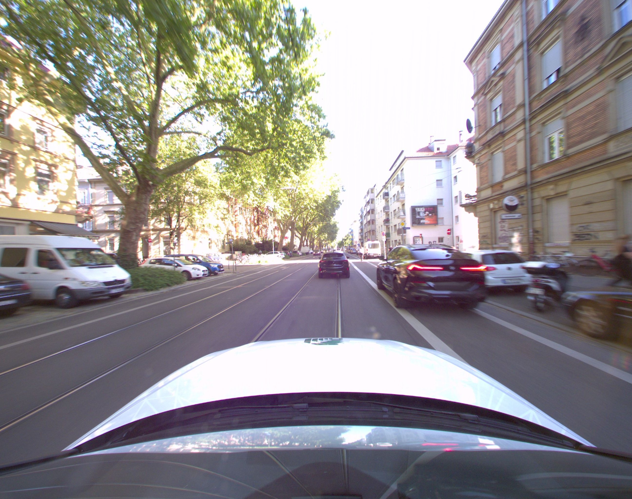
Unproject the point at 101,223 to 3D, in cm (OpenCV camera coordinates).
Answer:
(-3155, -345, 3406)

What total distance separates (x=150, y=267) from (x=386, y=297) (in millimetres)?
12031

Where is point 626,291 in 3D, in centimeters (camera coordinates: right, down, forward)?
(460, 65, 355)

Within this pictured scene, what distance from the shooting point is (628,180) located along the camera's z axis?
29.1 feet

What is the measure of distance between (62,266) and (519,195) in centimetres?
2127

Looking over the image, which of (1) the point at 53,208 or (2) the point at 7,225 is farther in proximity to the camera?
(1) the point at 53,208

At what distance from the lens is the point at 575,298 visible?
14.2 ft

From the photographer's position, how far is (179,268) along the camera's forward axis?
581 inches

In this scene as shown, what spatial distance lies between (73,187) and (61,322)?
20278mm

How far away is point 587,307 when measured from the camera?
4.18m

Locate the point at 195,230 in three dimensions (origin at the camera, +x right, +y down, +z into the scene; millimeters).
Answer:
(-18927, -2659, 35761)

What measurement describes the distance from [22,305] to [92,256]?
10.8ft

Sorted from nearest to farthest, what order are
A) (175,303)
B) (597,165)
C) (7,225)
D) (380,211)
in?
1. (175,303)
2. (597,165)
3. (7,225)
4. (380,211)

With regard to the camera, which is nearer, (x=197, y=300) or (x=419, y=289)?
(x=419, y=289)

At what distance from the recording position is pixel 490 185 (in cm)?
1594

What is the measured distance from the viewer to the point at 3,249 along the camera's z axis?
816 centimetres

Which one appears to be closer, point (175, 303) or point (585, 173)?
point (175, 303)

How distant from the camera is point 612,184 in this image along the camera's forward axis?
9135mm

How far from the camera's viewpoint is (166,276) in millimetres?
12585

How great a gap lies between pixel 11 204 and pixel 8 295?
50.9 feet

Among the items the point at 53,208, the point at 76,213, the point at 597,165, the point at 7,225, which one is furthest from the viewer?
the point at 76,213

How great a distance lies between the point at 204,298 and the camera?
8096 mm

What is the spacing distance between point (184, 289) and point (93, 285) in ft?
12.0
